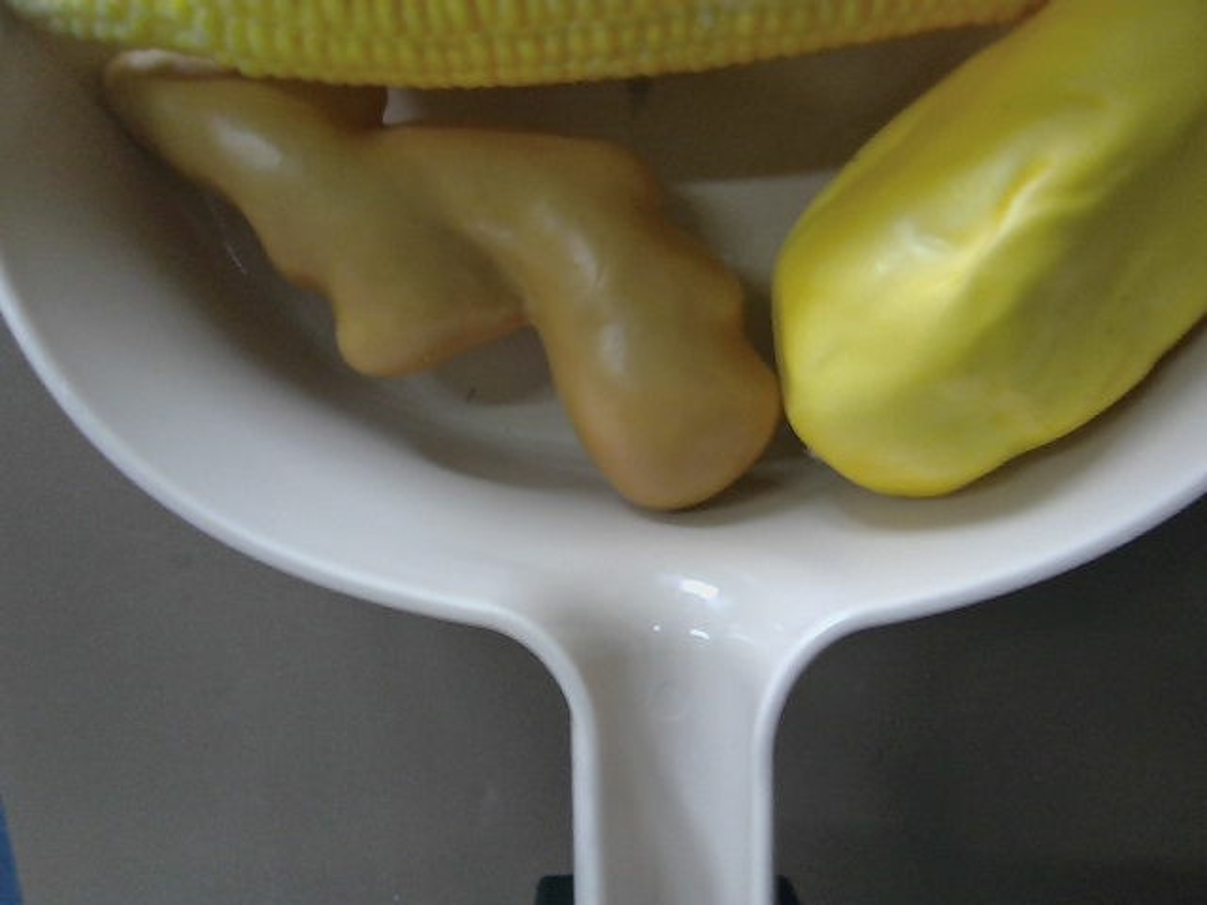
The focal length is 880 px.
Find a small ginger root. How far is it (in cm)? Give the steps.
Location: (442, 240)
Opposite edges: (106, 76), (777, 397)
Size in the image = sqrt((777 - 106)^2 + (397 - 76)^2) = 744 px
Physical size: about 13.5 cm
Depth = focal length * physical size / size in the image = 880 * 13.5 / 744 = 16.0 cm
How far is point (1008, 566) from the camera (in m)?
0.143
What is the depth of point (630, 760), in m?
0.138
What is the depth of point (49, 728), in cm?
22.0
